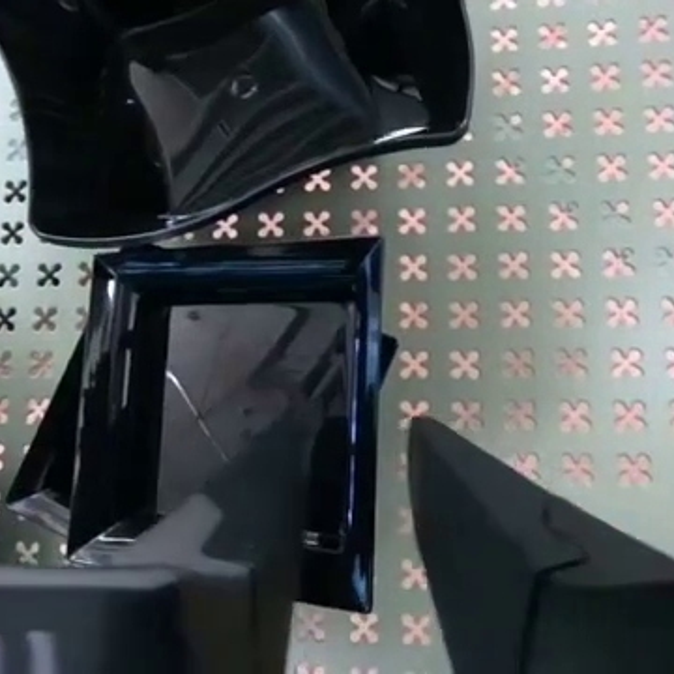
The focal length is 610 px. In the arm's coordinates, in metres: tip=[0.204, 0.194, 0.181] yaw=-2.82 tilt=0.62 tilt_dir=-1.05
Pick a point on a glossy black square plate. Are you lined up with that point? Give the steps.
Glossy black square plate: at (234, 336)
Where the gripper would land if it went straight down: (367, 447)
Error right in the picture ≈ -0.026 m
Error up in the picture ≈ 0.022 m
Picture right, in the arm's axes = (cos(yaw), sin(yaw)) = (cos(-2.82), sin(-2.82)) = (-0.949, -0.316)
Picture up, in the arm's axes = (-sin(yaw), cos(yaw)) = (0.316, -0.949)
Move = error right × picture right + error up × picture up = -0.026 × (-0.949, -0.316) + 0.022 × (0.316, -0.949) = (0.032, -0.013) m
New position = tip + move = (0.204, 0.194) + (0.032, -0.013) = (0.236, 0.181) m
Distance to move = √(0.032² + (-0.013)²) = 0.035 m
Lined up (within 0.02 m)? 0.035 ≥ 0.02, so no
